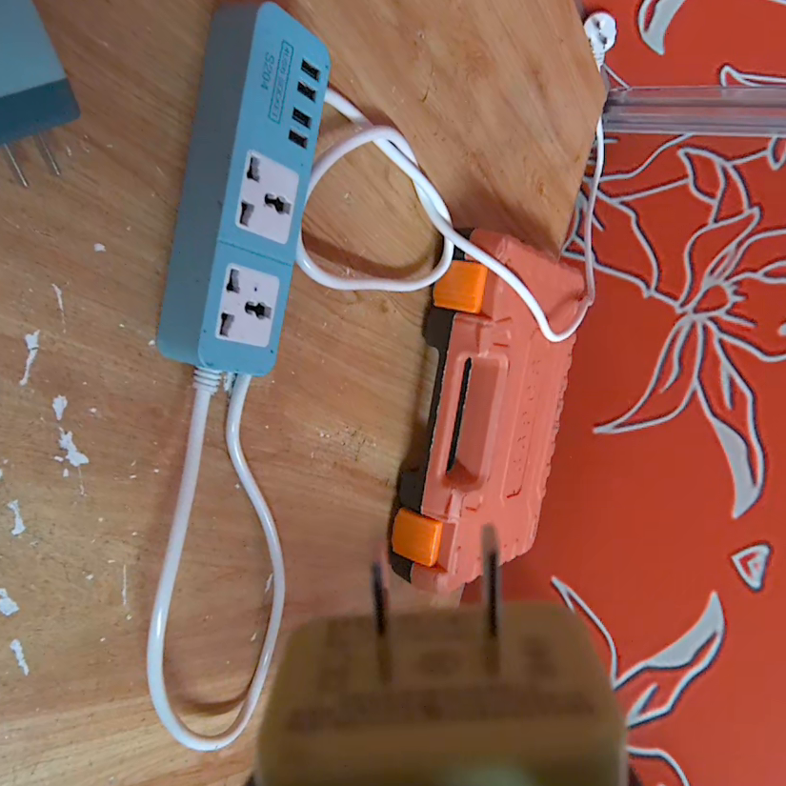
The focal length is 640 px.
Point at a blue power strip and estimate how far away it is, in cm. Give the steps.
Location: (268, 61)
Edge pixels: (185, 176), (305, 197)
Apparent size = √((305 − 185)² + (197 − 176)²) = 122 px
True size ≈ 5.6 cm
Depth = focal length × true size ÷ apparent size = 640 × 5.6 ÷ 122 = 29.4 cm
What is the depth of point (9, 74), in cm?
21.2
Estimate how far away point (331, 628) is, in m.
0.080
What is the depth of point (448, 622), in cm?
8.0
